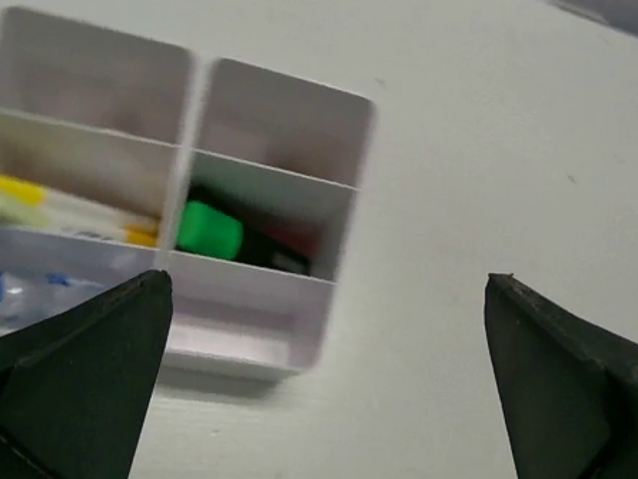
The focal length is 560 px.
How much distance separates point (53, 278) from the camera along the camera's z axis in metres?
0.30

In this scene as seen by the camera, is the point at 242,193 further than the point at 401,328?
No

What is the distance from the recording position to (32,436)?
8.9 cm

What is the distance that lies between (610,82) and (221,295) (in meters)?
0.49

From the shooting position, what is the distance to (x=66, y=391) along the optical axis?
0.10 metres

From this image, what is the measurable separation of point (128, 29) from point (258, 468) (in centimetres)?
33.7

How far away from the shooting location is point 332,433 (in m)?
0.38

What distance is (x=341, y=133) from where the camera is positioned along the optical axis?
33.4cm

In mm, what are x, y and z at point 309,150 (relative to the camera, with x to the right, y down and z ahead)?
(-5, -56, 355)

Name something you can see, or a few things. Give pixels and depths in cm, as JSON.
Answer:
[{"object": "green highlighter", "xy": [200, 229], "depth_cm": 30.3}, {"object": "white desk", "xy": [585, 188], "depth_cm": 52.5}]

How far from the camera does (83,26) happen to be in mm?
281

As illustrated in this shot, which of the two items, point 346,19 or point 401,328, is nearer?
point 401,328

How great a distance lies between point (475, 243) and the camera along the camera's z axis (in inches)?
18.37

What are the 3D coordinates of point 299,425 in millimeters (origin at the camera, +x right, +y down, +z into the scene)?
(-12, 123, 378)

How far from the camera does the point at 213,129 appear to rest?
34.8cm

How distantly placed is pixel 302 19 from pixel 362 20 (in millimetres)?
59

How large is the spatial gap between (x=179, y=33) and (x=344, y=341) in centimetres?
27.5
